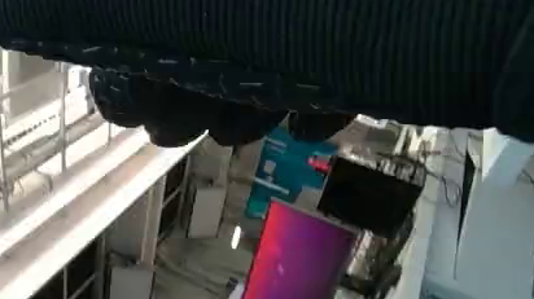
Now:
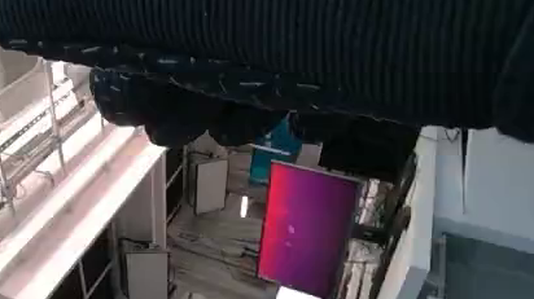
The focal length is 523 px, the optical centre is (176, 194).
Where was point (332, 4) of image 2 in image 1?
on the gripper
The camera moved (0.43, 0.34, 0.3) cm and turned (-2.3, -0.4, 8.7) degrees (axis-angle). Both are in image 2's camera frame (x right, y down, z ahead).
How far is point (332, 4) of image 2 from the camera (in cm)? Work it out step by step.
Same point in image 1: it moves with the camera, so can't triangulate
Estimated depth ≈ 6.0 cm
